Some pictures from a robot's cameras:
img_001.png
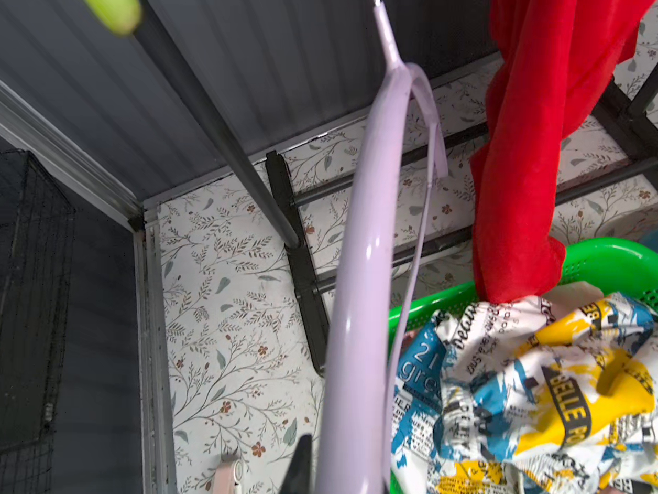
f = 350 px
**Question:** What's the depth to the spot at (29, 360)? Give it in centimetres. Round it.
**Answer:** 29 centimeters

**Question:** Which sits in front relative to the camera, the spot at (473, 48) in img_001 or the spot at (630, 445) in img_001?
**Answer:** the spot at (630, 445) in img_001

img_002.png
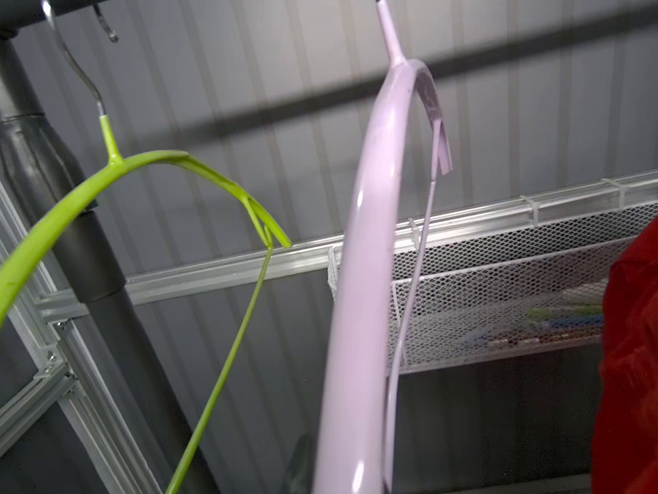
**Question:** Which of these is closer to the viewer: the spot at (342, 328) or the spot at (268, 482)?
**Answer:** the spot at (342, 328)

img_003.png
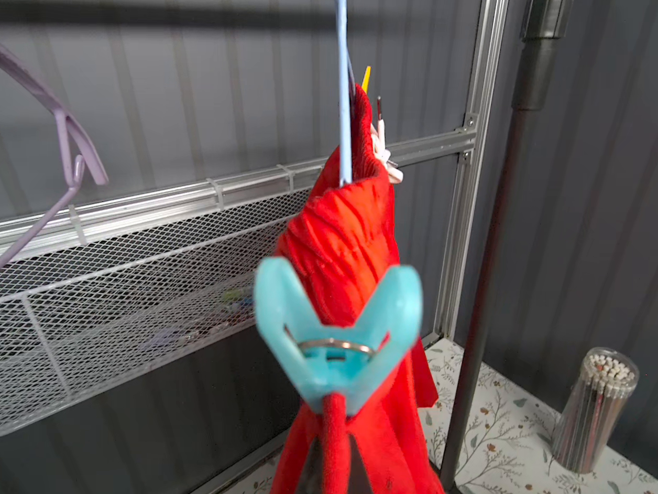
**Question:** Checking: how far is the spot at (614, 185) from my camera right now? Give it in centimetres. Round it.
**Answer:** 55 centimeters

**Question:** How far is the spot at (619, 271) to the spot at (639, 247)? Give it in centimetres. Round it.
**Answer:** 5 centimeters

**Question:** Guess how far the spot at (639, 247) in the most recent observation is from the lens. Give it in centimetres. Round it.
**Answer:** 54 centimeters

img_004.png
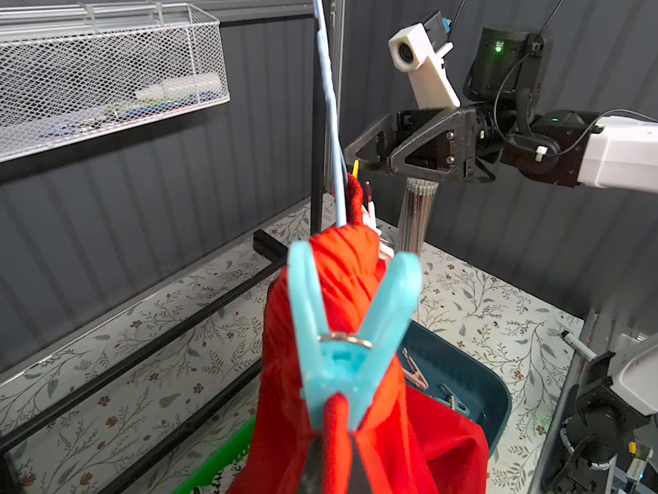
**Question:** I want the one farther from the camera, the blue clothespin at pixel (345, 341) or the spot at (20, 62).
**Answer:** the spot at (20, 62)

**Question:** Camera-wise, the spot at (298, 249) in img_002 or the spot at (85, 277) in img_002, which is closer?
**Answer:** the spot at (85, 277) in img_002

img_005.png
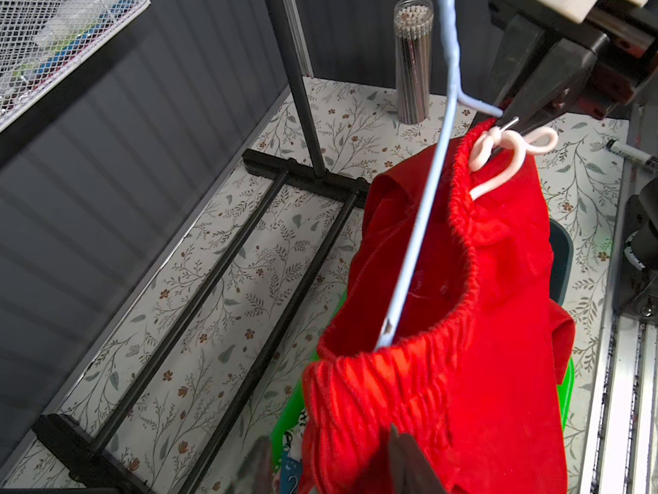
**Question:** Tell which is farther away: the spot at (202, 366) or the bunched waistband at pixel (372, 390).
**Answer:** the spot at (202, 366)

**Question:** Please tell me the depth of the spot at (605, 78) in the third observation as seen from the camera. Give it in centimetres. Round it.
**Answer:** 52 centimeters

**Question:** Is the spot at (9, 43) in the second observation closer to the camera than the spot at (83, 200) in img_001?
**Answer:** yep

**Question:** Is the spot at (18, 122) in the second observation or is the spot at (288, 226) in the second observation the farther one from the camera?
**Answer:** the spot at (288, 226) in the second observation

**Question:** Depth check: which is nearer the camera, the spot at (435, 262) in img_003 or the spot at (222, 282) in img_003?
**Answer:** the spot at (222, 282) in img_003

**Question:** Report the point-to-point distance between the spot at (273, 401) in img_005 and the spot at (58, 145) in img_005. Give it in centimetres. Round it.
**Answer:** 46 centimeters

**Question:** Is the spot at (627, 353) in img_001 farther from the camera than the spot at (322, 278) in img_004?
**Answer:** yep

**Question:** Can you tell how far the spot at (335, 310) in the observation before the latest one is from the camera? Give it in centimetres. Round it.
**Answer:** 11 centimeters

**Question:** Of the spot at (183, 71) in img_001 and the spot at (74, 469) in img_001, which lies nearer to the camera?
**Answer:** the spot at (183, 71) in img_001

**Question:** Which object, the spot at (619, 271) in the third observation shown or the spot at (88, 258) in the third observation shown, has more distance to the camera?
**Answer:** the spot at (619, 271) in the third observation shown

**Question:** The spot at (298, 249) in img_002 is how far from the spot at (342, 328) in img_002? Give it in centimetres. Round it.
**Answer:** 39 centimeters

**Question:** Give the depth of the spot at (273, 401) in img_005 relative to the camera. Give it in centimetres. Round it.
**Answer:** 51 centimeters

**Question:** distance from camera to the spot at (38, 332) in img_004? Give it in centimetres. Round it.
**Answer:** 62 centimeters

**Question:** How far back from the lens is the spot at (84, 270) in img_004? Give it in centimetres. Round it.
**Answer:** 64 centimeters

